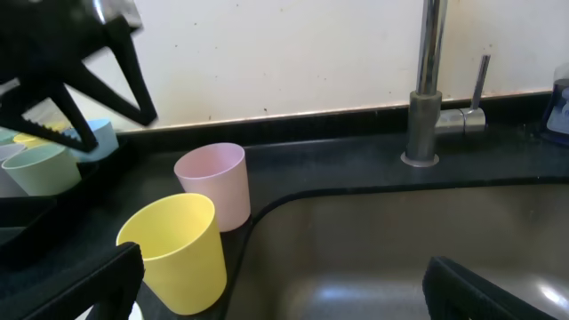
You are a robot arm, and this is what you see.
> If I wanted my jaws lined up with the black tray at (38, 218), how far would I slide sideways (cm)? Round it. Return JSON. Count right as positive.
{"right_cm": -29}
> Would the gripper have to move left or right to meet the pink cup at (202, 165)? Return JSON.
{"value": "left"}
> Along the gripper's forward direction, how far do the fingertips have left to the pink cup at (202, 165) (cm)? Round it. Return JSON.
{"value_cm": 23}
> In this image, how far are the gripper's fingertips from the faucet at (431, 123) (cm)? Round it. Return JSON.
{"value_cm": 34}
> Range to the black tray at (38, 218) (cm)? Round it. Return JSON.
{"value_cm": 34}
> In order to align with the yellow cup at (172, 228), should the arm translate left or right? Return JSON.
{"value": "left"}
